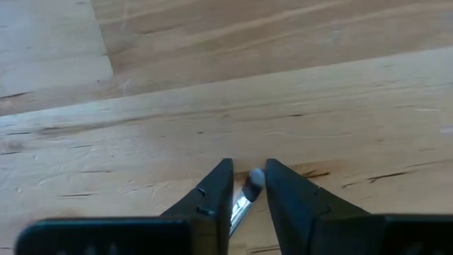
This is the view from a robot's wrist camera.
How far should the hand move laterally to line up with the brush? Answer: Just about 1 millimeter to the right.
